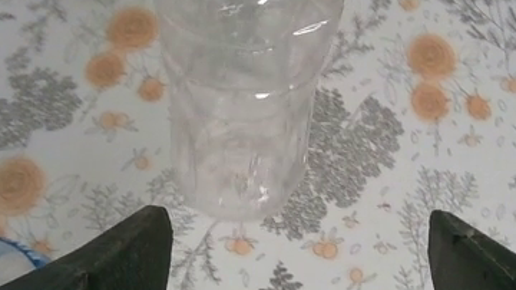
From the wrist camera view, how far is the bottle at pixel (248, 92) from the fingertips?
=> It measures 58 mm.
